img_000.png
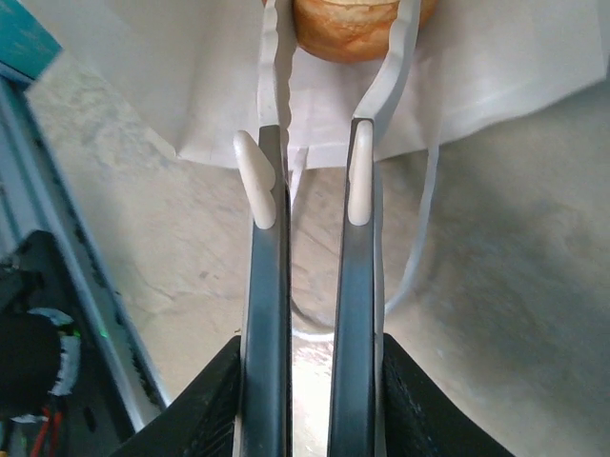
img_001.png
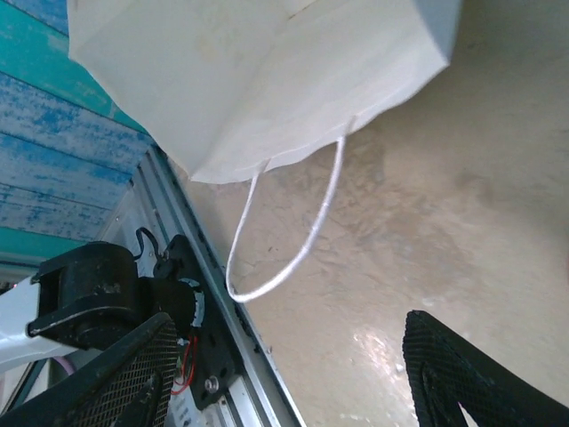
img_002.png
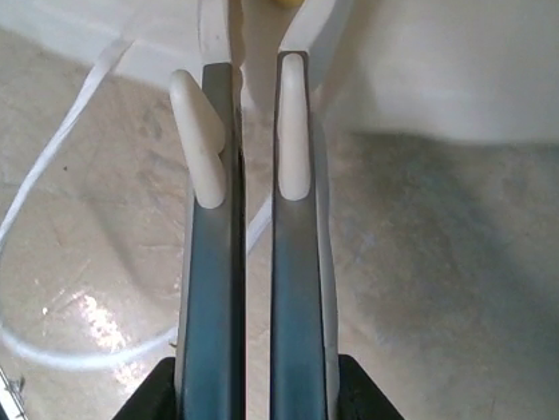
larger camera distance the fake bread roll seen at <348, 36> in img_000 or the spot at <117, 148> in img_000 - the spot at <117, 148> in img_000
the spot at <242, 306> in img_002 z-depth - 8.8 cm
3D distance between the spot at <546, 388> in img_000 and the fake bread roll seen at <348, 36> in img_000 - 15.8 cm
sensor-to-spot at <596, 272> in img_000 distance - 15.0 cm
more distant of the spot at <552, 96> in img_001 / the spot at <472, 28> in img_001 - the spot at <472, 28> in img_001
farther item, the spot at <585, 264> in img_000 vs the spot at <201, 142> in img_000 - the spot at <201, 142> in img_000
